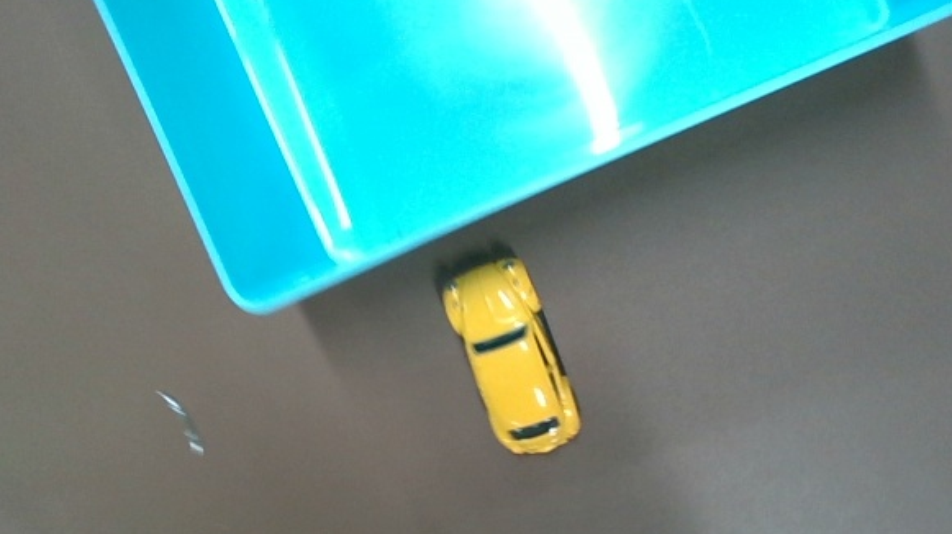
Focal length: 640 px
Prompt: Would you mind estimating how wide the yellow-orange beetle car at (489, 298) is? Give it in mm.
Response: 44 millimeters

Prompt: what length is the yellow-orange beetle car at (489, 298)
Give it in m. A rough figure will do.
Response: 0.10 meters

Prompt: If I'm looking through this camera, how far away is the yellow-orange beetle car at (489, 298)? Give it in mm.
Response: 322 millimeters

